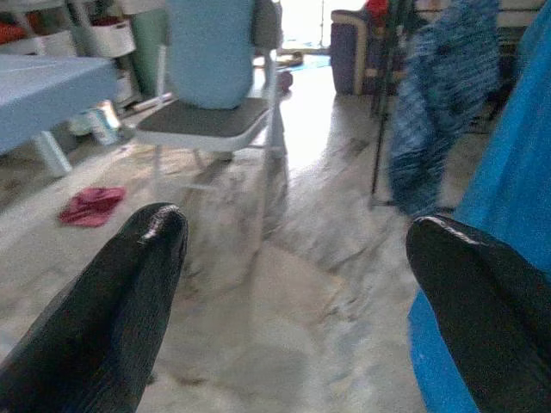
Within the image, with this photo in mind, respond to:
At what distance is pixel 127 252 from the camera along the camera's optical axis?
0.234 ft

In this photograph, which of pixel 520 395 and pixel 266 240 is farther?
pixel 266 240

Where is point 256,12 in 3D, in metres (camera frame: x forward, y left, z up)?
(1.057, 0.071, 0.590)

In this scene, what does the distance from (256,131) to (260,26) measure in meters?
0.329

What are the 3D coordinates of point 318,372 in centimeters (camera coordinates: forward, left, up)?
(84.6, -9.1, -40.2)

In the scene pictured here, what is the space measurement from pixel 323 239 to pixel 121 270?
1145 mm

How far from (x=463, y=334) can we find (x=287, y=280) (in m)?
0.998

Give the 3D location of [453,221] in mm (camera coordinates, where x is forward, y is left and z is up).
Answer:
(90, -45, -4)

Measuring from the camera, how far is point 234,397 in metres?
0.813

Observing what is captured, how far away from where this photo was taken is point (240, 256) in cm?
114.0

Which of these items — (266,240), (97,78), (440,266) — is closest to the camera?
(440,266)

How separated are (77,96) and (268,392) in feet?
2.390

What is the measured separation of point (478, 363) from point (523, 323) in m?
0.017

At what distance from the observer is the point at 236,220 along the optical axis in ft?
4.219

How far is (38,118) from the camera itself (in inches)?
14.54

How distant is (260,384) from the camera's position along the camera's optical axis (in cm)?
83.2

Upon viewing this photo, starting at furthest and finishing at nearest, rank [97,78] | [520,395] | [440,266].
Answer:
[97,78], [440,266], [520,395]

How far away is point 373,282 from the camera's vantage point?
1043mm

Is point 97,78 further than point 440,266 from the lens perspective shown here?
Yes

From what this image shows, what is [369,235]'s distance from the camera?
120.2 cm

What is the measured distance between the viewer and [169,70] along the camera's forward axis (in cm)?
111.8

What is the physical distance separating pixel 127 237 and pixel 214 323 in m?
0.939

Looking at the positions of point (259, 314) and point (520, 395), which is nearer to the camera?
point (520, 395)
